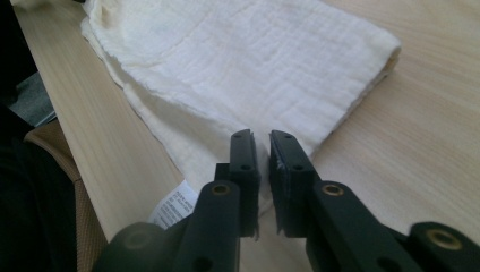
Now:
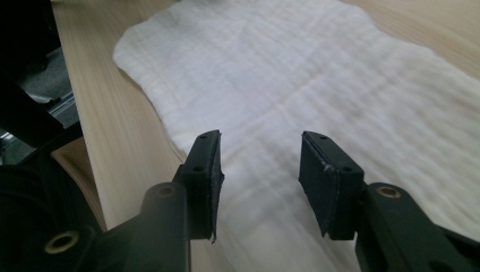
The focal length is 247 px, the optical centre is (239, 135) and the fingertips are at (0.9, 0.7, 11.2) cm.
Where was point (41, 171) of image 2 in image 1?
[16, 149]
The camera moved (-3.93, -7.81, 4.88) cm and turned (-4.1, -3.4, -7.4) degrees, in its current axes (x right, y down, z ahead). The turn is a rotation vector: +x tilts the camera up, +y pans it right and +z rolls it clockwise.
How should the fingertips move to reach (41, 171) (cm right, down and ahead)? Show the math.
Match in image 1: (16, 149)
Lens distortion: small
Corrected for the turn = (16, 149) rotated by (4.1, 3.4, 7.4) degrees = (42, 105)
Parallax in y = 105 - 171 = -66 px
Pixels from centre = 105 - 135 = -30 px
Depth = (focal length * move down - pixels from centre * move ahead) / parallax = (247 * (-7.81) - (-30) * 4.88) / (-66) = (-1929.07 - (-146.4)) / (-66) = -1782.67 / (-66) = 27.0 cm
Right of the camera ~ -21.9 cm
Down from the camera ~ 4.0 cm
From the fingertips = (right, down, depth) - fingertips = (-21.9, 4.0, 27.0) - (0.9, 0.7, 11.2) = (-22.8, 3.3, 15.8) cm
Between the fingers? no
